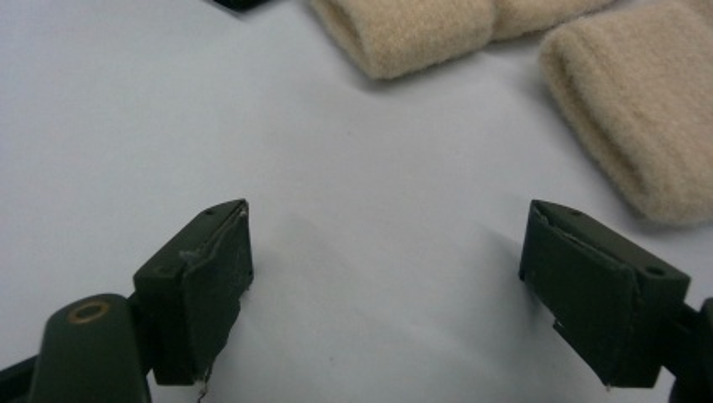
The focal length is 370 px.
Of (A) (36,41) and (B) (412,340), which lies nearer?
(B) (412,340)

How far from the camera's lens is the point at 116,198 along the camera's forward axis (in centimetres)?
11.6

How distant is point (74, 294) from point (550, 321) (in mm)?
131

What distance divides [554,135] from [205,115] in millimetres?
124

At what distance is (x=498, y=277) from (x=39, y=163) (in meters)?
0.152

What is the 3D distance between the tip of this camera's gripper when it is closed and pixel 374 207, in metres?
0.007

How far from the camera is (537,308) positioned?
0.325 feet

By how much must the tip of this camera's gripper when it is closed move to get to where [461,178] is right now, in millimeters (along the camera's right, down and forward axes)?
(26, -16, 6)

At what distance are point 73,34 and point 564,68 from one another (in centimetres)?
19.4

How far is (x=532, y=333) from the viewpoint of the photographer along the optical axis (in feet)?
0.315

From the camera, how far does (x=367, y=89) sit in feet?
0.449

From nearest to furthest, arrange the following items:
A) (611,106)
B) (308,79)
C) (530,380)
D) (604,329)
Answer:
(604,329) < (530,380) < (611,106) < (308,79)

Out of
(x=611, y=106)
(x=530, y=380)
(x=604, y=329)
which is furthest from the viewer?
(x=611, y=106)

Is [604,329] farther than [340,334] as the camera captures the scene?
No

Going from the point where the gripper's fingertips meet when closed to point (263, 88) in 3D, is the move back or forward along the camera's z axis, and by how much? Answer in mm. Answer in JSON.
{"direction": "forward", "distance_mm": 25}

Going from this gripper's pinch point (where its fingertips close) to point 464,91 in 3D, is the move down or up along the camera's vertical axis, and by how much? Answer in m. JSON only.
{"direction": "up", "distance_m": 0.050}

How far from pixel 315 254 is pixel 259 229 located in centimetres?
1.9

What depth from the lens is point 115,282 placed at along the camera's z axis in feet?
0.337

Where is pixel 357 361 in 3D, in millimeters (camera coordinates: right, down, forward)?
(1, 41, 93)

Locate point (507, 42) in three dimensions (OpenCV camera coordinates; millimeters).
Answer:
(63, -66, 150)

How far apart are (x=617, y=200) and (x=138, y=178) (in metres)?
0.155

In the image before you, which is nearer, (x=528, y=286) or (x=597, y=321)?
(x=597, y=321)

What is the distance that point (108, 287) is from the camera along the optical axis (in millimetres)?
102

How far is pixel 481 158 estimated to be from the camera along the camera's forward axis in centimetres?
12.3

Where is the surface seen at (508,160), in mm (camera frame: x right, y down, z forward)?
(52, -14, 122)

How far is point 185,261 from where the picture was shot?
2.53 inches

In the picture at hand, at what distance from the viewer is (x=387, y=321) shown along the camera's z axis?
9.7 centimetres
